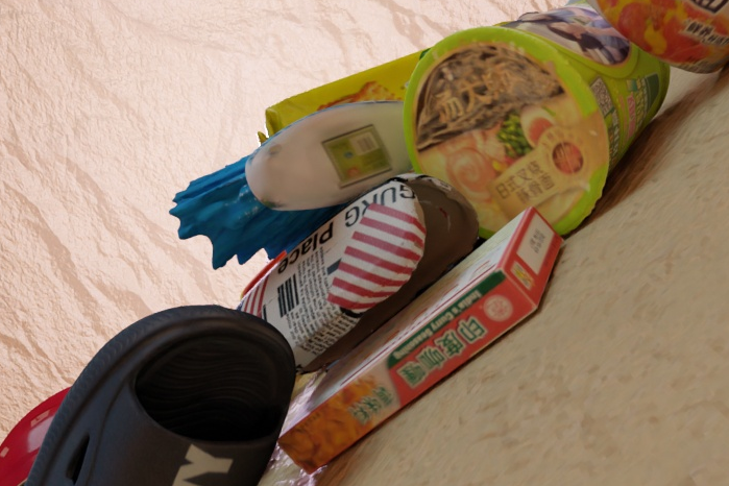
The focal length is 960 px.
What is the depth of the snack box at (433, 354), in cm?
46.8
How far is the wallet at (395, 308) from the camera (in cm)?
60.4
